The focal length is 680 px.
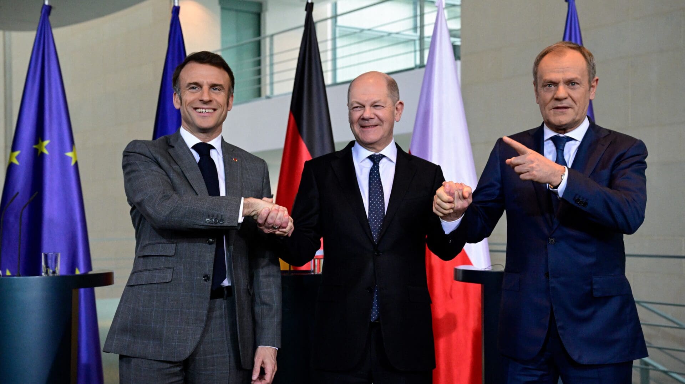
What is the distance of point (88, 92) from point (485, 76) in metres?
7.40

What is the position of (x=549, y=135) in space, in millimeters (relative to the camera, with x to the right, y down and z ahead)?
(663, -181, 2166)

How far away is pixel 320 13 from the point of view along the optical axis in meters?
12.8

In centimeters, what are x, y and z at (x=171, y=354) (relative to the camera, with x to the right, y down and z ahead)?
(-53, 51, 211)

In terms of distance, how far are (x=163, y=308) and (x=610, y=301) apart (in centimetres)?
138

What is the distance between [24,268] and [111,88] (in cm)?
710

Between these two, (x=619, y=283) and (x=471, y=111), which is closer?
(x=619, y=283)

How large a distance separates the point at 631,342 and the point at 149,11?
390 inches

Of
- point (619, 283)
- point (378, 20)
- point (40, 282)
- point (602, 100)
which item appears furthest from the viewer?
point (378, 20)

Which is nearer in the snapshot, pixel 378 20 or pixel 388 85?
pixel 388 85

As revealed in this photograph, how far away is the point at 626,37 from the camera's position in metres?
5.46

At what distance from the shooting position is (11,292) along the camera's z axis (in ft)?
10.4

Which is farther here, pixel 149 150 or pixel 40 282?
pixel 40 282

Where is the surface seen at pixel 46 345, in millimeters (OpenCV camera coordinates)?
(-1416, 732, 3227)

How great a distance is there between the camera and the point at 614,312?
1999mm

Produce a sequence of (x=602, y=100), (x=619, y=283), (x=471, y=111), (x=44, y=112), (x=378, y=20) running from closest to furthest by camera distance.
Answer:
(x=619, y=283), (x=44, y=112), (x=602, y=100), (x=471, y=111), (x=378, y=20)

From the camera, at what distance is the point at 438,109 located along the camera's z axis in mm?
4332

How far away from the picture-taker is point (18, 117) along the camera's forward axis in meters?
4.62

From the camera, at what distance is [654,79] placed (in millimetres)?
5270

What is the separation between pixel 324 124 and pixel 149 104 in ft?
21.5

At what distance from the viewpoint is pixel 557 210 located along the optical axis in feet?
6.82

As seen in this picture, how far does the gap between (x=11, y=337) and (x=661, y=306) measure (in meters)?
4.59

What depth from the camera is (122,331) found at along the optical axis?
2143 millimetres
